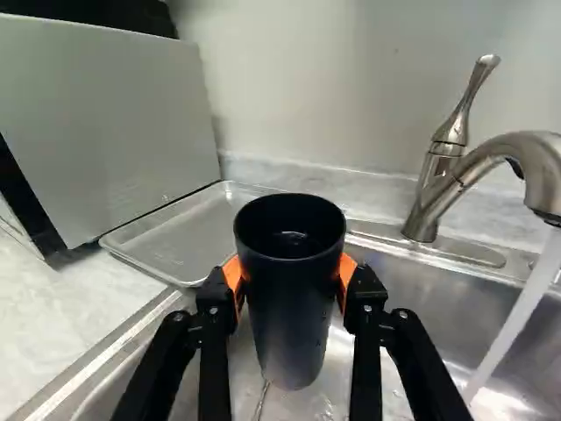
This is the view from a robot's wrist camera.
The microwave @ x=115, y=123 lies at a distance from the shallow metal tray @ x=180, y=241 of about 217 millimeters.
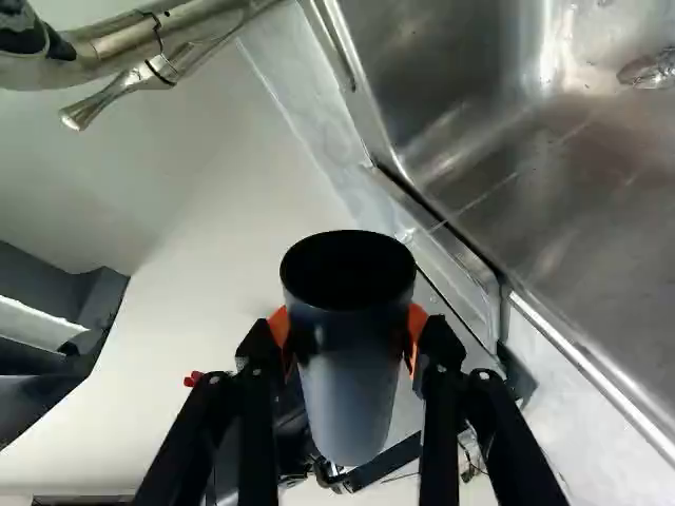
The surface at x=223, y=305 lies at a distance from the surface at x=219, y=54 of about 506 millimeters.
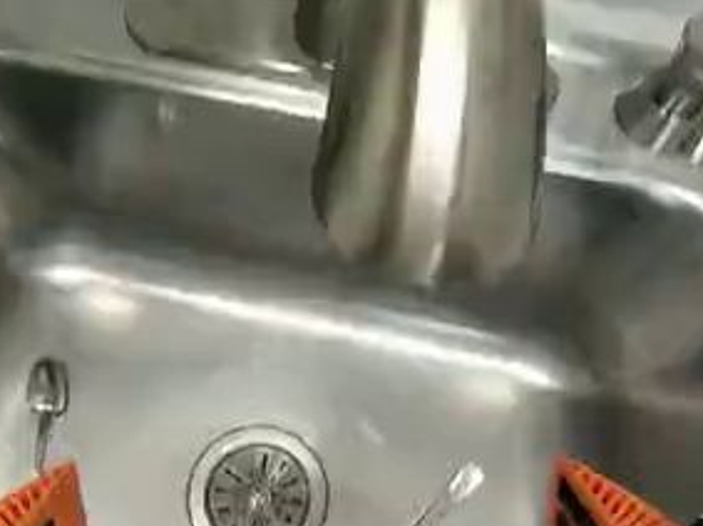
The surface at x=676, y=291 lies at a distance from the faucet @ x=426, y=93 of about 341 millimeters.
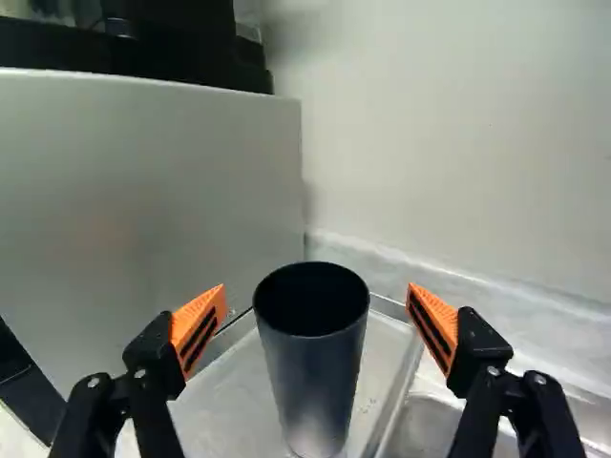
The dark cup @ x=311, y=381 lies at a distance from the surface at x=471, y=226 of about 306 millimeters.
